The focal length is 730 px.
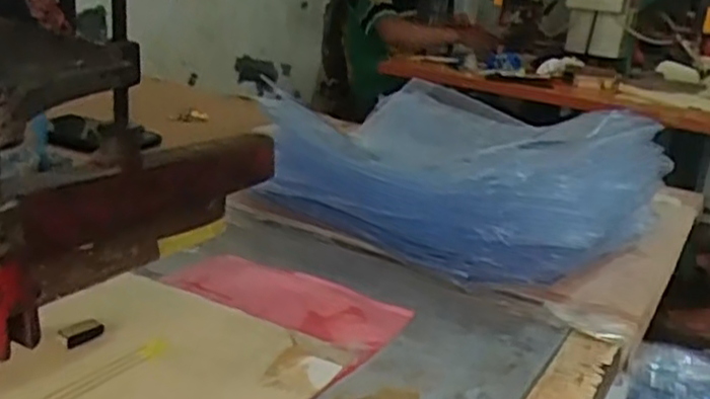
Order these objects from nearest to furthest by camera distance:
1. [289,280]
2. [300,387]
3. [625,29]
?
1. [300,387]
2. [289,280]
3. [625,29]

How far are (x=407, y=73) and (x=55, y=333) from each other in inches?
87.77

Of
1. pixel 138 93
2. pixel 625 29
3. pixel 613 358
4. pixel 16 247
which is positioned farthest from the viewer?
pixel 625 29

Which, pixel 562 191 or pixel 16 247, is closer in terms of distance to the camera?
pixel 16 247

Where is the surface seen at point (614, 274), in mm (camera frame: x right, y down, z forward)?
(225, 66, 629)

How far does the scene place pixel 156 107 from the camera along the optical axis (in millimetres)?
1039

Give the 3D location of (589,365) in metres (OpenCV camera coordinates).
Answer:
(0.157, 0.111, 0.486)

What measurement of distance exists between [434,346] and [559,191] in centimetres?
15.6

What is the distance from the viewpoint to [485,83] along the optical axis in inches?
98.44

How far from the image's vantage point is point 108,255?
1.256ft

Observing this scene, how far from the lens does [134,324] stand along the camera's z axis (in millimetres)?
466

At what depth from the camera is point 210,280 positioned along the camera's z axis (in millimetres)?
545

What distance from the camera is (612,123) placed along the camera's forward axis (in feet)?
2.186

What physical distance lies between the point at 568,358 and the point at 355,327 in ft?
0.476

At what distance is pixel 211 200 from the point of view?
17.70 inches

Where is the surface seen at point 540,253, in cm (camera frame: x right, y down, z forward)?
(14.1, 4.1, 55.4)

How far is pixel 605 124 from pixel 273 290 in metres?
0.342

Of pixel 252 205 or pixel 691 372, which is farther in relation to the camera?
pixel 691 372

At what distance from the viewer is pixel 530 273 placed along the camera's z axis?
1.858 feet

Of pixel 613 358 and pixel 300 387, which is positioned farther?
pixel 613 358

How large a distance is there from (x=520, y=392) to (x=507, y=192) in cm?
15.8

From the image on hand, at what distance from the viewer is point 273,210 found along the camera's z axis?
68.2 centimetres

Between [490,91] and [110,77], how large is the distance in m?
2.279
